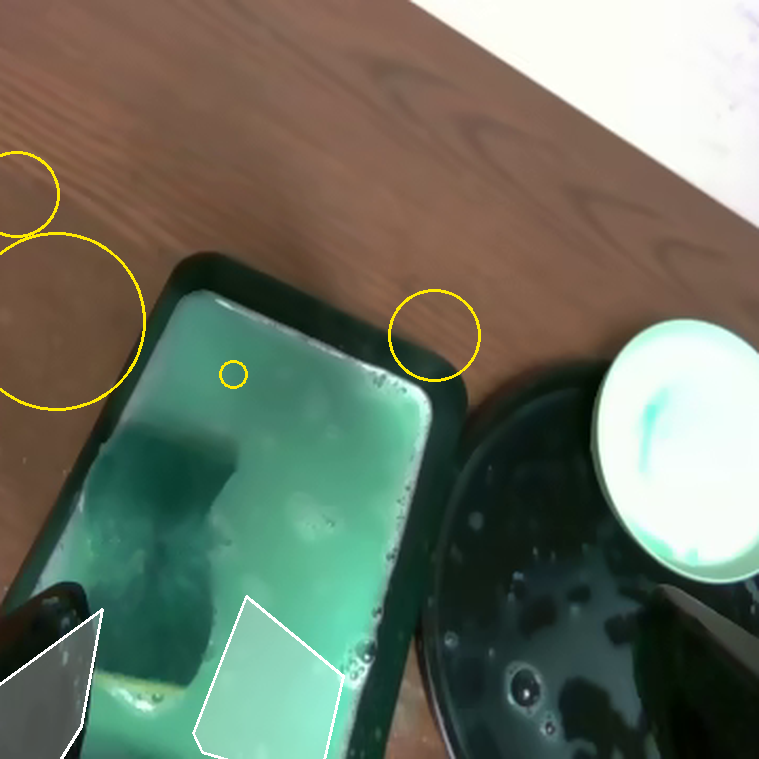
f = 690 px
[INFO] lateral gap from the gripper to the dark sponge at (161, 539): Left 0.10 m.
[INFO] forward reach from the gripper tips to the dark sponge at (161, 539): 0.21 m.
